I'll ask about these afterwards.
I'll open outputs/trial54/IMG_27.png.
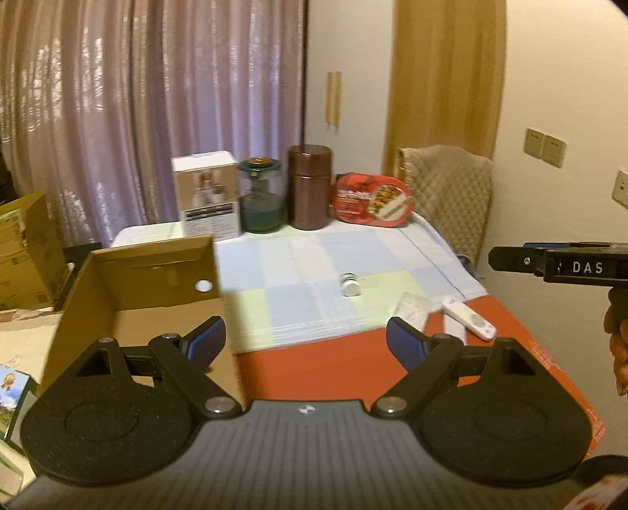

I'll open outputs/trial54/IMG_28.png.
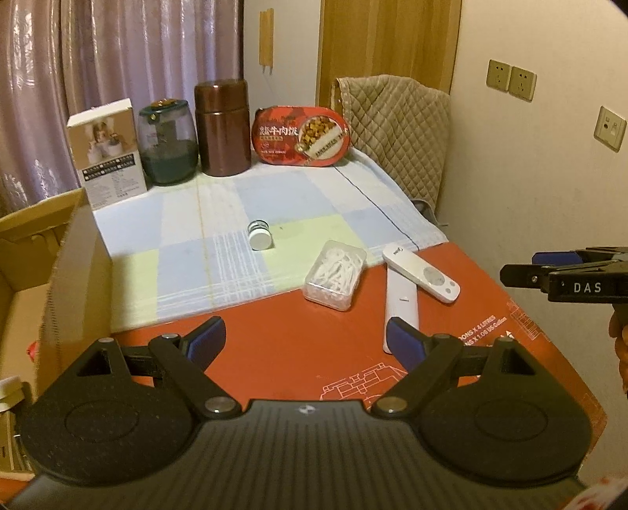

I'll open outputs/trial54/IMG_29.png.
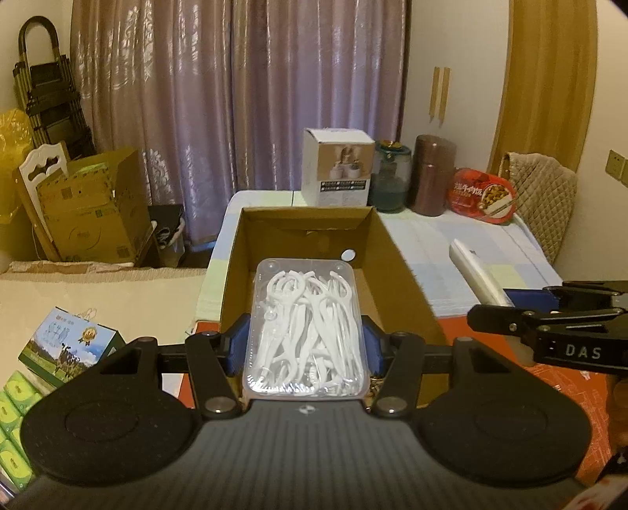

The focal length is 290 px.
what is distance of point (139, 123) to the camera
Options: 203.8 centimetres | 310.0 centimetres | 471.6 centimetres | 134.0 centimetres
134.0 centimetres
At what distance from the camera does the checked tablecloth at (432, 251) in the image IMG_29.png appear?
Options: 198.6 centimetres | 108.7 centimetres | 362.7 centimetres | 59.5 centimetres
59.5 centimetres
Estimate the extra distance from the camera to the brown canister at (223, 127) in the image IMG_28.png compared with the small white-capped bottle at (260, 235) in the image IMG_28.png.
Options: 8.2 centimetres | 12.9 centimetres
12.9 centimetres
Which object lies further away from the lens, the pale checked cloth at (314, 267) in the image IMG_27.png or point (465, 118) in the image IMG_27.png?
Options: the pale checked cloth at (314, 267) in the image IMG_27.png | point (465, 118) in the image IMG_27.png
point (465, 118) in the image IMG_27.png
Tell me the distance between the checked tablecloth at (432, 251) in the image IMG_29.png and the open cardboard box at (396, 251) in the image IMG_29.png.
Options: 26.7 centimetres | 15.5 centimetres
26.7 centimetres
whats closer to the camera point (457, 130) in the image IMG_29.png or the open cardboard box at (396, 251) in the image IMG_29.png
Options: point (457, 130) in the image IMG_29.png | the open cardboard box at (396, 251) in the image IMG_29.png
the open cardboard box at (396, 251) in the image IMG_29.png
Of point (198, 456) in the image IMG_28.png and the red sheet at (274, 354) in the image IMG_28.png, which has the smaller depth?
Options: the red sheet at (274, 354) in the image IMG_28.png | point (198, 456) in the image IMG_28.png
point (198, 456) in the image IMG_28.png
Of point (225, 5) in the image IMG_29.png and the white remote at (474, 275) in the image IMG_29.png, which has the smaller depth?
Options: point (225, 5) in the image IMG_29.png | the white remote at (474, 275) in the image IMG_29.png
the white remote at (474, 275) in the image IMG_29.png
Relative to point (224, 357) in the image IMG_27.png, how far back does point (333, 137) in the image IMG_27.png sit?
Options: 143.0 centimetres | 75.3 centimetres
75.3 centimetres
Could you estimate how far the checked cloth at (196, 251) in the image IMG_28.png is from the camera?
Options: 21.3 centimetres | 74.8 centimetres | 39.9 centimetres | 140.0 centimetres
39.9 centimetres
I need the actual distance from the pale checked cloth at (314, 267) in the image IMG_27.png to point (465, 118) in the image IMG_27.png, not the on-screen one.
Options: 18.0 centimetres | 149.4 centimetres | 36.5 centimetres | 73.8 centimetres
73.8 centimetres
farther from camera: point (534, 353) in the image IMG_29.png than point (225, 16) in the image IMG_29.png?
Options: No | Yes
No
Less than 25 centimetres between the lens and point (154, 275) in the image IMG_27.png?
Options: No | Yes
No
